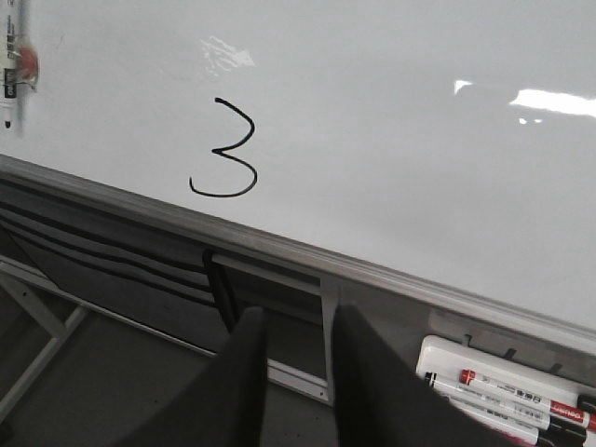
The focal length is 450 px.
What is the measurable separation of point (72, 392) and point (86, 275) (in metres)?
0.65

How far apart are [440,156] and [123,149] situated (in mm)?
280

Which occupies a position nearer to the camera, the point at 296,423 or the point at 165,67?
the point at 165,67

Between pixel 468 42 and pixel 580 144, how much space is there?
0.10 m

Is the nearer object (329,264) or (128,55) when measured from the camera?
(329,264)

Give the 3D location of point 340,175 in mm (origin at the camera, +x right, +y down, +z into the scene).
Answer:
(30, -30, 351)

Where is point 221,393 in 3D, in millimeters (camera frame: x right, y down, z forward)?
(-13, 29, 75)

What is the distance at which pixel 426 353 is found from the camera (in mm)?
456

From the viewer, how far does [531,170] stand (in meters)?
0.30

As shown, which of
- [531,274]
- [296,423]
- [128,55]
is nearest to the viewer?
[531,274]

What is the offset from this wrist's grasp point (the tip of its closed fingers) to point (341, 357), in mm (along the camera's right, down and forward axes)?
(8, 1, -13)

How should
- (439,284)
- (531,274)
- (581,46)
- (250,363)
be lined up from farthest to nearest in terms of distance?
(439,284) → (531,274) → (581,46) → (250,363)

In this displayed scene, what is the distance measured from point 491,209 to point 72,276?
2.182ft

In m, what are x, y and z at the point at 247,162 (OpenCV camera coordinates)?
(-0.045, -0.043, 0.378)

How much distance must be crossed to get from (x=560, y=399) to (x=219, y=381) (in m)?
0.46

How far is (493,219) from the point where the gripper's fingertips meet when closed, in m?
0.24

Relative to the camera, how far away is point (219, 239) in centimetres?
40.3

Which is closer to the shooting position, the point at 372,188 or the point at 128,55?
the point at 372,188

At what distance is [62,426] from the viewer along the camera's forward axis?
1132mm

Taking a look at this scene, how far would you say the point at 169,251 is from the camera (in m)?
0.54

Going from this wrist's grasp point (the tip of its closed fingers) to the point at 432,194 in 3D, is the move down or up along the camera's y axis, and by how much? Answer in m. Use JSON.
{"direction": "up", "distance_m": 0.046}

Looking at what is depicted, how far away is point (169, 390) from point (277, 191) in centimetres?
97.3

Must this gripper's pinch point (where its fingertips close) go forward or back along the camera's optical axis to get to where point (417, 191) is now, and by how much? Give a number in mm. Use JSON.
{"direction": "forward", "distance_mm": 214}

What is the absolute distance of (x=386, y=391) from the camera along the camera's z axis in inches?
2.95

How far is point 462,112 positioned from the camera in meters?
0.31

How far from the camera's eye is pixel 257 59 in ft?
1.15

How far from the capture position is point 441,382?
0.45 m
